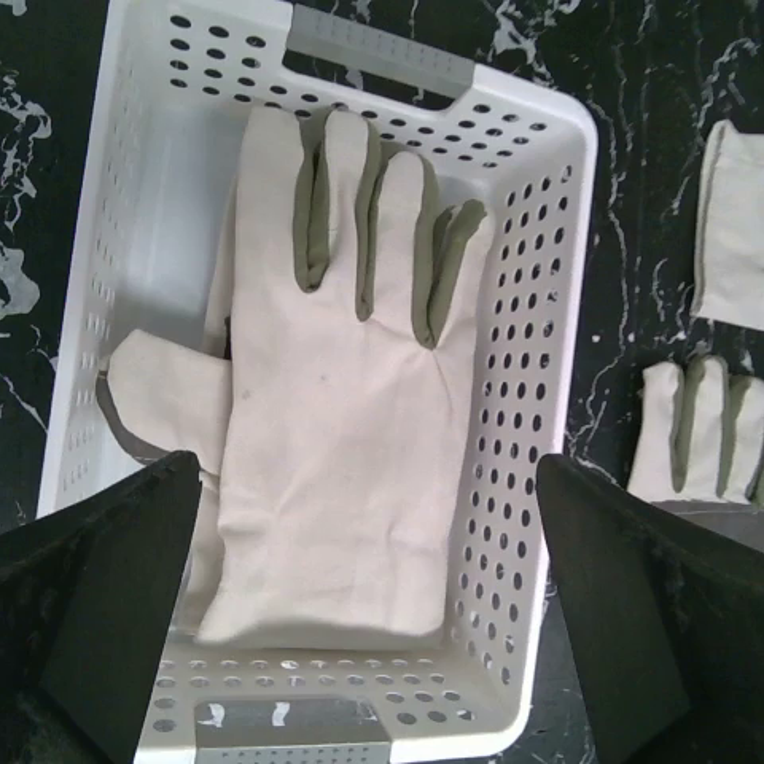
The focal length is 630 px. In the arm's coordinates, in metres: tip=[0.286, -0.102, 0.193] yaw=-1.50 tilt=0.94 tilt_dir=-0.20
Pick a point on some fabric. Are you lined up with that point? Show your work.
Fabric: at (352, 354)
Spot straight below the gripper: (260, 433)
Gap right in the picture ≈ 0.048 m
Gap up in the picture ≈ 0.038 m
Picture right, in the arm's axes = (cos(yaw), sin(yaw)) = (cos(-1.50), sin(-1.50)) = (0.071, -0.997)
Picture up, in the arm's axes = (-sin(yaw), cos(yaw)) = (0.997, 0.071)
Move = gap right × picture right + gap up × picture up = 0.048 × (0.071, -0.997) + 0.038 × (0.997, 0.071) = (0.041, -0.045) m
Target = tip + move = (0.286, -0.102) + (0.041, -0.045) = (0.327, -0.147) m
Distance to move = √(0.041² + (-0.045)²) = 0.061 m
Lined up (within 0.02 m)? 0.061 ≥ 0.02, so no
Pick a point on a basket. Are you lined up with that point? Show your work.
Basket: at (185, 67)
Spot straight below the gripper: (260, 433)
Gap right in the picture ≈ -0.036 m
Gap up in the picture ≈ 0.163 m
Picture right, in the arm's axes = (cos(yaw), sin(yaw)) = (cos(-1.50), sin(-1.50)) = (0.071, -0.997)
Picture up, in the arm's axes = (-sin(yaw), cos(yaw)) = (0.997, 0.071)
Move = gap right × picture right + gap up × picture up = -0.036 × (0.071, -0.997) + 0.163 × (0.997, 0.071) = (0.160, 0.047) m
Target = tip + move = (0.286, -0.102) + (0.160, 0.047) = (0.446, -0.055) m
Distance to move = √(0.160² + 0.047²) = 0.167 m
Lined up (within 0.02 m)? 0.167 ≥ 0.02, so no
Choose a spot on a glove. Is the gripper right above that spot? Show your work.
Glove: at (720, 444)
Spot straight below the gripper: (260, 433)
Gap right in the picture ≈ 0.297 m
Gap up in the picture ≈ -0.013 m
Picture right, in the arm's axes = (cos(yaw), sin(yaw)) = (cos(-1.50), sin(-1.50)) = (0.071, -0.997)
Picture up, in the arm's axes = (-sin(yaw), cos(yaw)) = (0.997, 0.071)
Move = gap right × picture right + gap up × picture up = 0.297 × (0.071, -0.997) + (-0.013) × (0.997, 0.071) = (0.008, -0.297) m
Target = tip + move = (0.286, -0.102) + (0.008, -0.297) = (0.294, -0.399) m
Distance to move = √(0.008² + (-0.297)²) = 0.297 m
Lined up (within 0.02 m)? 0.297 ≥ 0.02, so no
